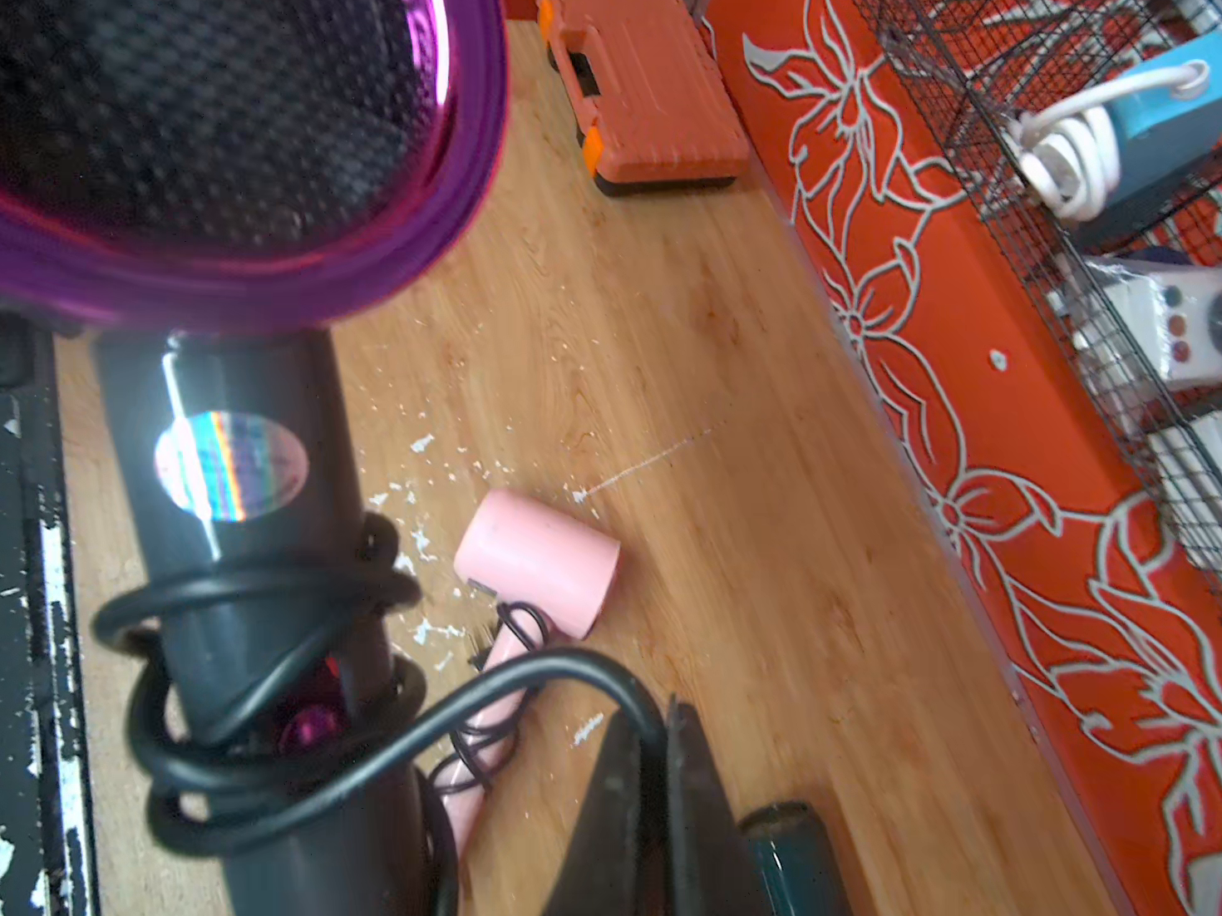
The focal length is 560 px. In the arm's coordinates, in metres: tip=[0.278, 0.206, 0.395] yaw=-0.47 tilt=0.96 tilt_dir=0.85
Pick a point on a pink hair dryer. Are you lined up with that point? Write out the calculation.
Pink hair dryer: pixel (535, 558)
Going straight down, the gripper lands at: (483, 712)
Error right in the image ≈ 0.017 m
Error up in the image ≈ 0.094 m
Image right, in the arm's axes = (cos(yaw), sin(yaw)) = (cos(-0.47), sin(-0.47)) = (0.892, -0.453)
Image up, in the arm's axes = (-sin(yaw), cos(yaw)) = (0.453, 0.892)
Move = error right · image right + error up · image up = 0.017 · (0.892, -0.453) + 0.094 · (0.453, 0.892) = (0.058, 0.076) m
New position = tip + move = (0.278, 0.206) + (0.058, 0.076) = (0.336, 0.282) m
Distance to move = √(0.058² + 0.076²) = 0.096 m
Lined up (within 0.02 m)? 0.096 ≥ 0.02, so no
